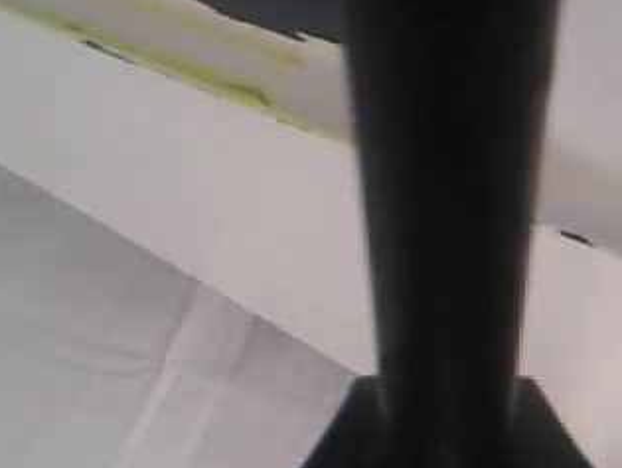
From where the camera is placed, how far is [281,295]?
1.778 feet

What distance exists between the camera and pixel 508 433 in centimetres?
9.9

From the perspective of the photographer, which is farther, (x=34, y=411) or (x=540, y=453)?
(x=34, y=411)

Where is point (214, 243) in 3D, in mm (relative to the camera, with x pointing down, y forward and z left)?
(5, 485, 47)

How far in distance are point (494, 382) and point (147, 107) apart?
21.7cm

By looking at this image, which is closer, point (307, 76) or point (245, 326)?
point (307, 76)

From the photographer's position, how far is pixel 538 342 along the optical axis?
1.141 ft

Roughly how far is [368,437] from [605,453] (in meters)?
0.464

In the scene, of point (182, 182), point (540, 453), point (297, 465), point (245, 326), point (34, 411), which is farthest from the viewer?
point (297, 465)

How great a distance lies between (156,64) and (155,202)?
0.793 ft

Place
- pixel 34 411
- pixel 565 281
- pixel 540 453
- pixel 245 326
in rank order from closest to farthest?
pixel 540 453
pixel 565 281
pixel 34 411
pixel 245 326

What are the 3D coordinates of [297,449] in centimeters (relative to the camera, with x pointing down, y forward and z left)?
(17.3, 80.0, 1.0)

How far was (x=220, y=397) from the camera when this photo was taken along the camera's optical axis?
2.429ft

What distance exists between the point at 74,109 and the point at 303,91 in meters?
0.166

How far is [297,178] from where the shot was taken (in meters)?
0.294

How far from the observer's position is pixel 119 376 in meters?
0.682

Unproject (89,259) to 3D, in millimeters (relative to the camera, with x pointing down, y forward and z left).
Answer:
(16, 653, 141)

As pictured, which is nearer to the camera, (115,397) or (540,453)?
(540,453)

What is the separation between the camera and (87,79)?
0.299 metres

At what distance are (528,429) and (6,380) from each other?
576mm

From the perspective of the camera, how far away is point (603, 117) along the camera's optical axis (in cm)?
15.9

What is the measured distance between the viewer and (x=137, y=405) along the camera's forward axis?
695mm
